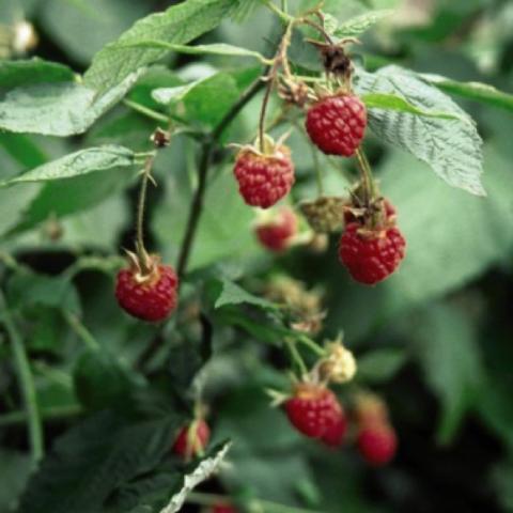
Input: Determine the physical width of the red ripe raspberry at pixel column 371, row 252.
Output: 1.8 cm.
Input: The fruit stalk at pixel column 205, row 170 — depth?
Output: 49.1 cm.
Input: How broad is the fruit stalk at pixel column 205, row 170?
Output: 0.3 cm.
